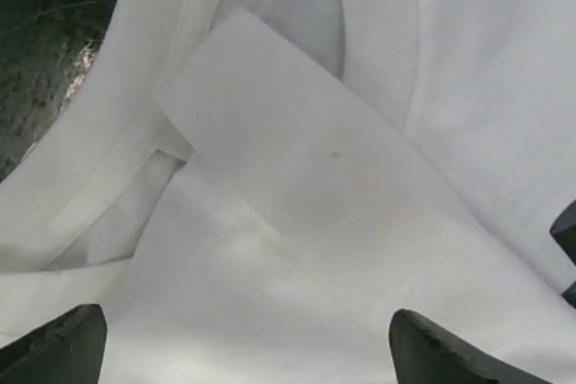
(1) In this picture, the white cloth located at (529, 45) is left of the gripper or right?
Solution: right
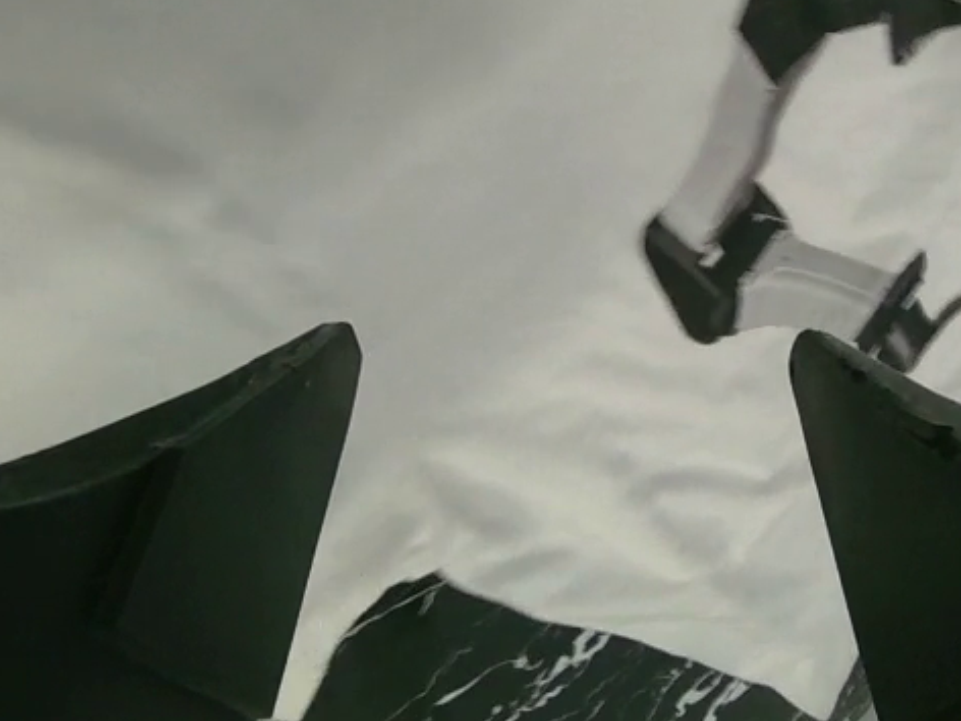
(2) In this picture, the white cloth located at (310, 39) is left of the gripper or right?
Solution: left
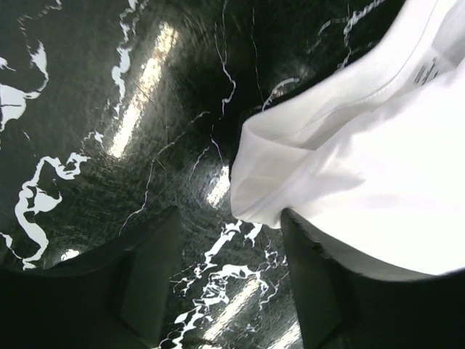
(3) In this picture, the white cloth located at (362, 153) is left of the gripper or right?
Solution: right
